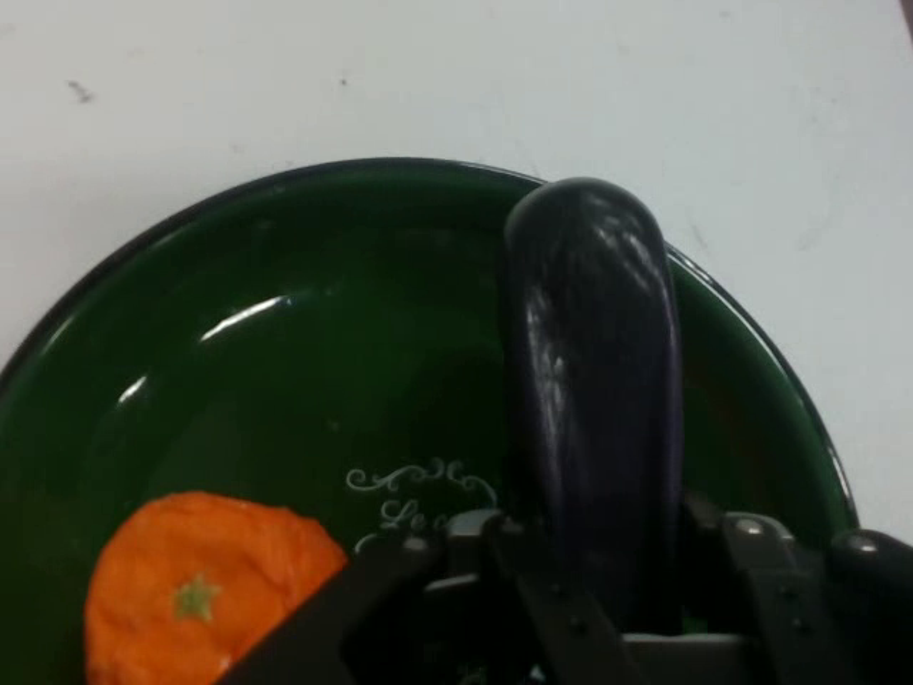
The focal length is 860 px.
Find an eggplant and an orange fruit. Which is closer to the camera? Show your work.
Eggplant: pixel (592, 387), depth ≈ 15.6 cm
Orange fruit: pixel (207, 585), depth ≈ 18.5 cm
Comparison: 15.6 < 18.5
Closer: eggplant
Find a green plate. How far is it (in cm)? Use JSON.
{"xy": [216, 371], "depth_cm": 24.4}
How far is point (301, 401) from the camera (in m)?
0.246
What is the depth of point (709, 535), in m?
0.142
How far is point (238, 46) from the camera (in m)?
0.291
